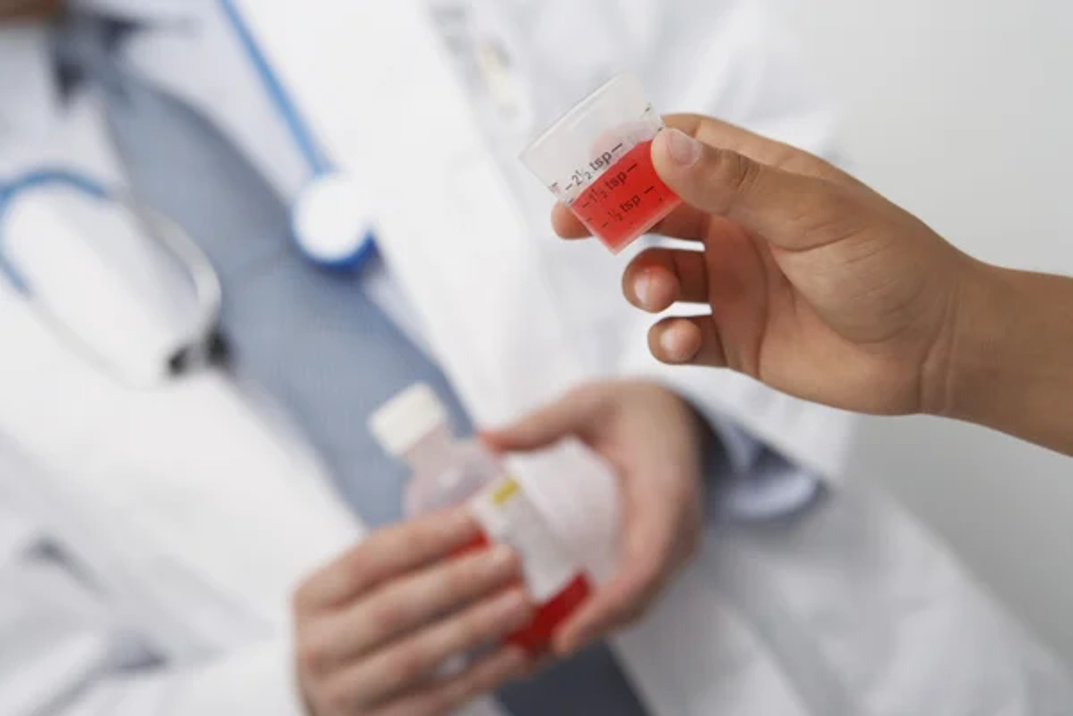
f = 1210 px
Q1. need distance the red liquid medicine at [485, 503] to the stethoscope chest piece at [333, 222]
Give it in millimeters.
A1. 197 mm

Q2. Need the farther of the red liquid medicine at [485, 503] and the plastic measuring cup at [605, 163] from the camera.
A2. The red liquid medicine

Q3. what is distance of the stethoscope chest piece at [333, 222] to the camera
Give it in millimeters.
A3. 605 mm

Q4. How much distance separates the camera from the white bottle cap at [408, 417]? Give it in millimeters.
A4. 457 mm

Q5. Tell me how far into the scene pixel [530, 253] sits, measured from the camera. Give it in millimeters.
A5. 560 mm

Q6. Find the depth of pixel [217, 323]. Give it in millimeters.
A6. 600 mm

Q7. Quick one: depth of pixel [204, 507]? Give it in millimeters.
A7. 558 mm

